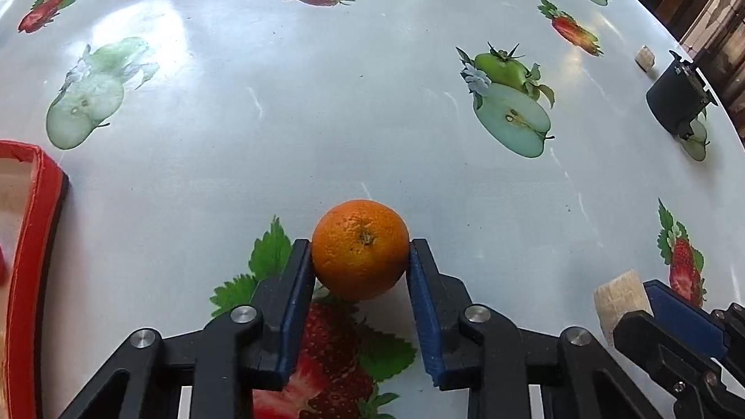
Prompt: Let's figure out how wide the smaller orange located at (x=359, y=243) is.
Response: 1.3 in

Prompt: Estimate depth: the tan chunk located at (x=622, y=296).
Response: 3.9 in

